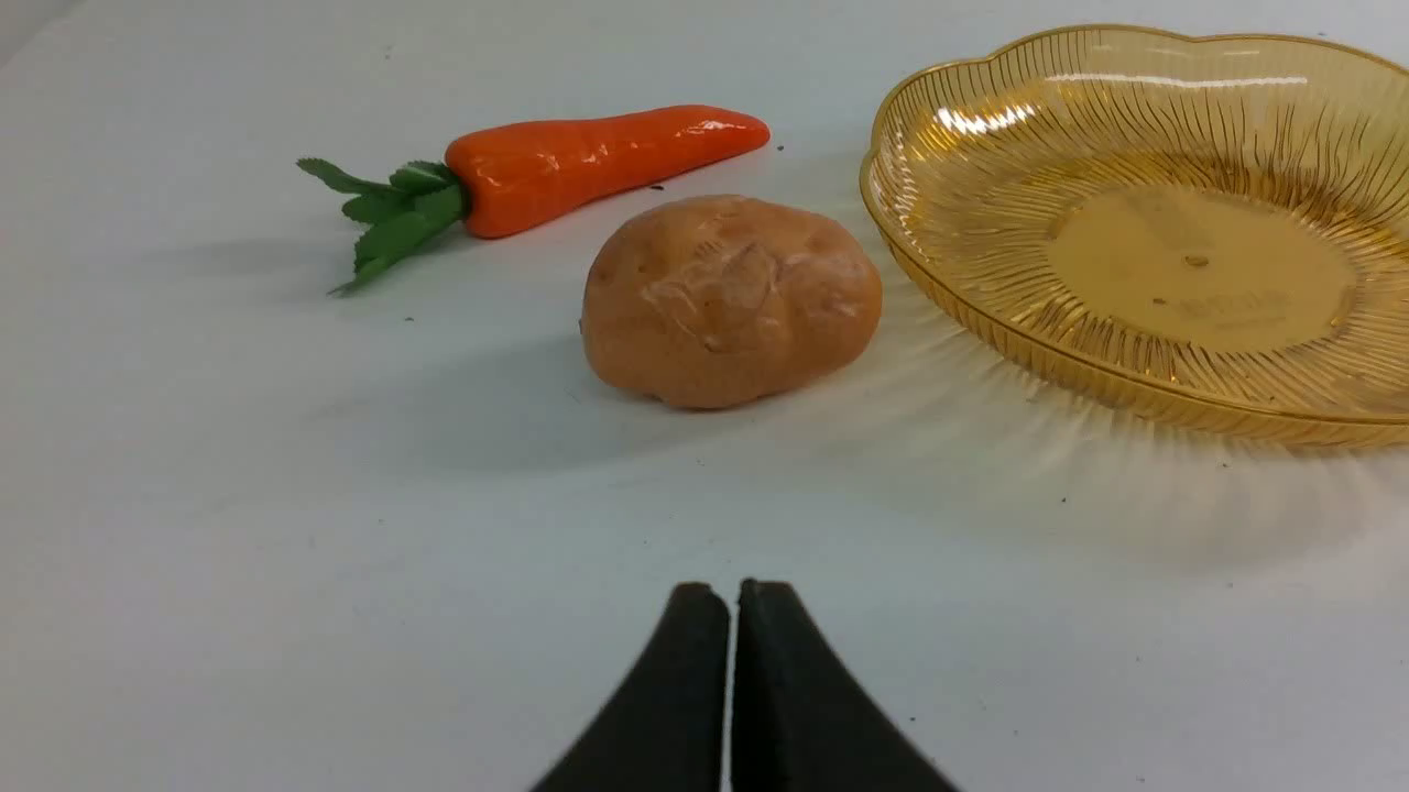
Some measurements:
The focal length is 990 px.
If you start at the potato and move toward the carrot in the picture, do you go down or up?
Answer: up
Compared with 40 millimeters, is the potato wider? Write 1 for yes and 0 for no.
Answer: 1
